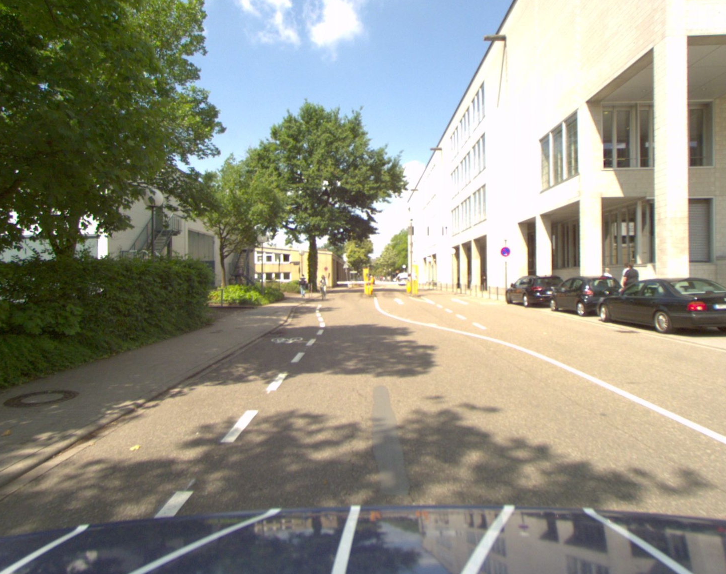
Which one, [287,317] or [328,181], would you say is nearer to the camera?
[287,317]

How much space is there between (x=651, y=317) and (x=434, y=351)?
6.41 metres

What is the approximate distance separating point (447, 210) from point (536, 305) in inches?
1346

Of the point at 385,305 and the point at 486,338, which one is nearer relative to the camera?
the point at 486,338

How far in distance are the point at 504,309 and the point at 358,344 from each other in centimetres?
1218

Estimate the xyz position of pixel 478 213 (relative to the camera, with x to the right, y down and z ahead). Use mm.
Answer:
(10070, -6439, 39913)

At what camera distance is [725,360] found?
8.91 metres

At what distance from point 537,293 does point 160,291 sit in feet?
51.6

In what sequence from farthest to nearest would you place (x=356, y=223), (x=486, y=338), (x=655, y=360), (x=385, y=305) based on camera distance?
(x=356, y=223) > (x=385, y=305) > (x=486, y=338) > (x=655, y=360)

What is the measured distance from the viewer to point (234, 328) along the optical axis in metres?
14.3

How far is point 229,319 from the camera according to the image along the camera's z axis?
56.2 feet

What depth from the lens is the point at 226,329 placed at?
13985 mm

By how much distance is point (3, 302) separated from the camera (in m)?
6.61

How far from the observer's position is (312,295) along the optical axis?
117 ft

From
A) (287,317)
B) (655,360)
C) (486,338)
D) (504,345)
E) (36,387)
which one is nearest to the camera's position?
(36,387)

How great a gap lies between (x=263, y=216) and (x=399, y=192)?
24615 mm

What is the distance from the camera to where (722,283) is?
1975 centimetres

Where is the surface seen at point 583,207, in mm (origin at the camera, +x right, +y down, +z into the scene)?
(9858, -3581, 20483)

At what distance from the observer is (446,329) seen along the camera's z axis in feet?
43.9

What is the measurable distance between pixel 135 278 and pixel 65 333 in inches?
91.1

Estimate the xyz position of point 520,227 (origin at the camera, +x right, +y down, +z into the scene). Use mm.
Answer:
(10079, -3872, 29289)

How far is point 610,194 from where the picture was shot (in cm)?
1992

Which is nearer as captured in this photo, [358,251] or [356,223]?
[356,223]
